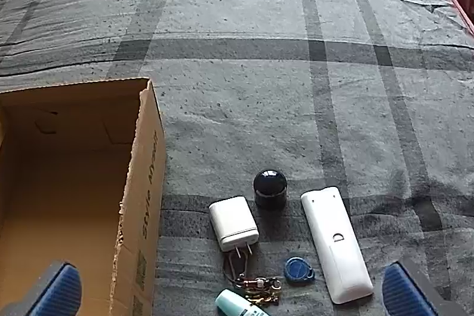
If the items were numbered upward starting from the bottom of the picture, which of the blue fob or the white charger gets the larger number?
the white charger
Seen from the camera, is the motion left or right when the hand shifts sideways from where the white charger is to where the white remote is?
right
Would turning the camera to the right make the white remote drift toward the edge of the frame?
no
